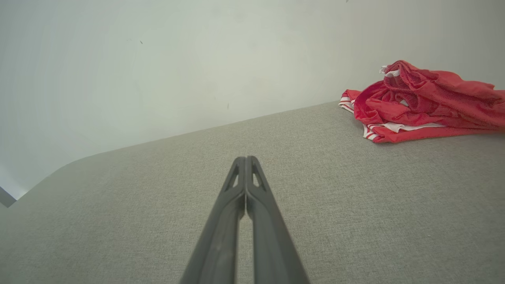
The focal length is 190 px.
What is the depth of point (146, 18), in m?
0.512
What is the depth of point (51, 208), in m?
0.341
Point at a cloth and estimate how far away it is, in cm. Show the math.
Location: (421, 105)
Edges: (419, 69), (426, 138)
Span in pixels = sqrt((426 - 419)^2 + (138 - 69)^2) = 69 px
Real span ≈ 9.9 cm
Distance from the camera = focal length * real span / span in pixels = 190 * 9.9 / 69 = 27.3 cm
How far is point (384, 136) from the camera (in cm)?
27.0
